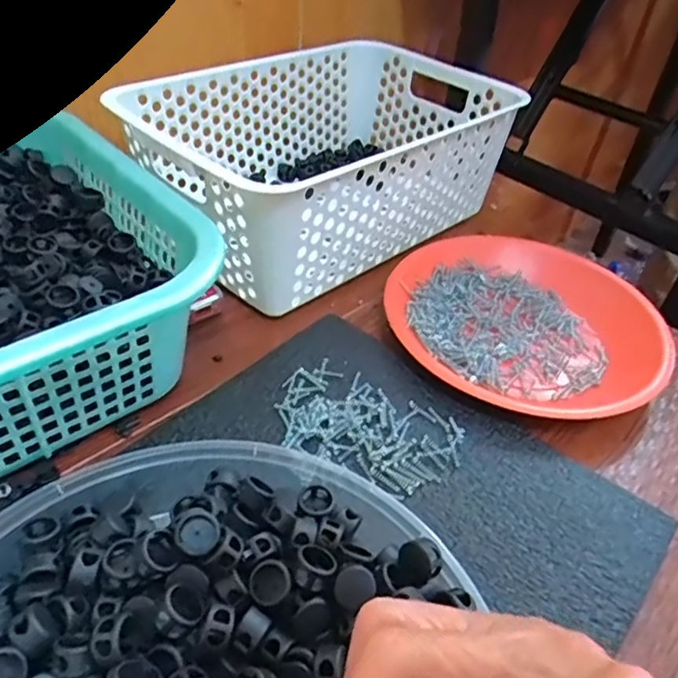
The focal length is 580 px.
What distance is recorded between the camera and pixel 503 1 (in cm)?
74.6

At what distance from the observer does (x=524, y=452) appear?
0.343 meters

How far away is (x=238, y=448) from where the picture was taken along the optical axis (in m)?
0.287

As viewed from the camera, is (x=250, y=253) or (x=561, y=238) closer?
(x=250, y=253)

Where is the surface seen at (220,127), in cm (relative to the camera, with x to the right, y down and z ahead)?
(-7.6, -13.6, 37.4)

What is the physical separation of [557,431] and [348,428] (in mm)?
127

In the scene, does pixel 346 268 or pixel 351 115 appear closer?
pixel 346 268

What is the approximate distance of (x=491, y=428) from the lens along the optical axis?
0.355 meters

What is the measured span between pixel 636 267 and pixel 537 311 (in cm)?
99.6

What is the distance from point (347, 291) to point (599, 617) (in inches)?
10.90

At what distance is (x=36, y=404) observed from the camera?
0.284 metres

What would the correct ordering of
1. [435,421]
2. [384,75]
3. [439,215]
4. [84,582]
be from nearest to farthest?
[84,582]
[435,421]
[439,215]
[384,75]

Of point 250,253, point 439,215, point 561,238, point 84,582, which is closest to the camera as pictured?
point 84,582

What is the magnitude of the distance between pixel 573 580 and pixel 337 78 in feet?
1.608

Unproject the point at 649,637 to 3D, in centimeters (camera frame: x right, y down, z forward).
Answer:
(14.9, 14.3, 28.0)

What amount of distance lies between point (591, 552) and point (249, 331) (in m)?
0.255

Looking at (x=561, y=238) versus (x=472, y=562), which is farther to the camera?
(x=561, y=238)

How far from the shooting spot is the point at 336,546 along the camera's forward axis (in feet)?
0.807

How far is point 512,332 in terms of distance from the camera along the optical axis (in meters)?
0.424

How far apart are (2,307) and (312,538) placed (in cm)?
20.9

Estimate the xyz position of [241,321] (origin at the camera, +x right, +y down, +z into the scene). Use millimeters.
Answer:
(-72, -13, 431)

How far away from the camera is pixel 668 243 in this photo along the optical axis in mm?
621

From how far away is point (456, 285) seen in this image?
1.476 feet
